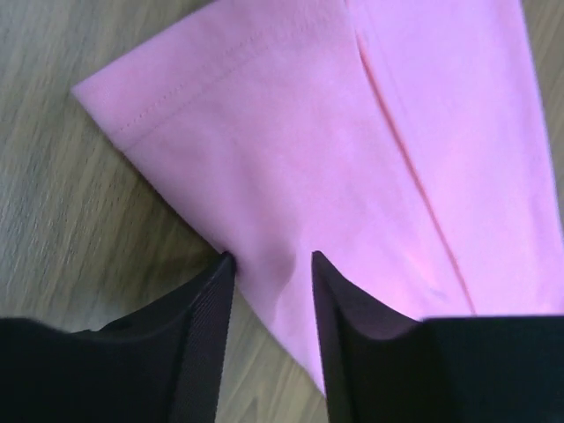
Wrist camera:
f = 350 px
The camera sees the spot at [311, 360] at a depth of 18.5 cm.
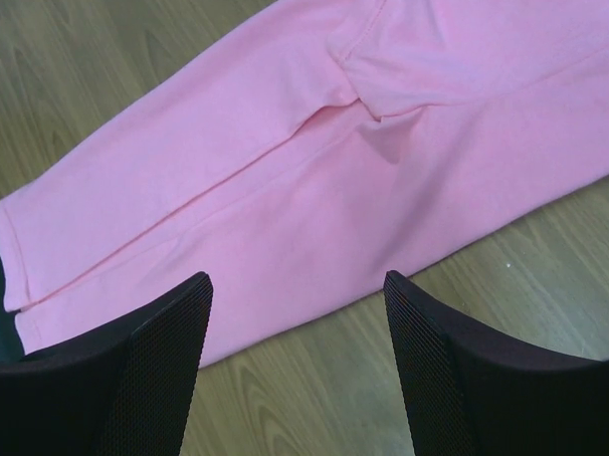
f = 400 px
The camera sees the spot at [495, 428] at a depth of 6.1 cm.
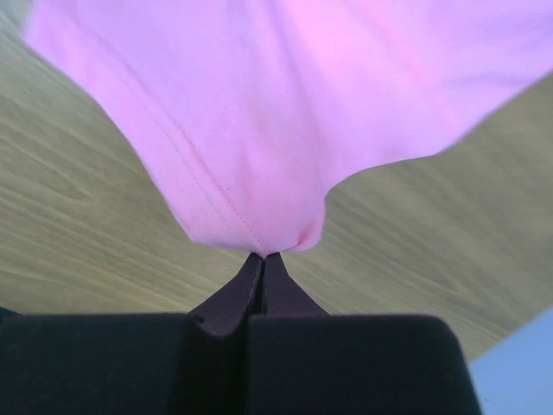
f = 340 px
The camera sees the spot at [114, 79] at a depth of 16.7 cm.
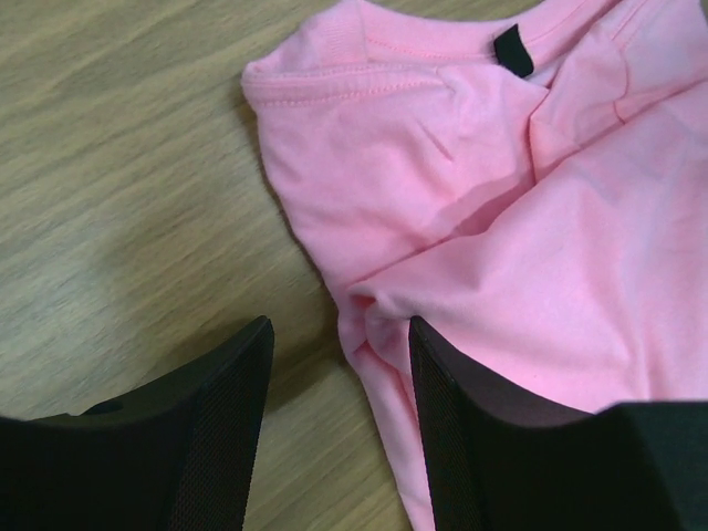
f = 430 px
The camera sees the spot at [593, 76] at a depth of 18.2 cm.
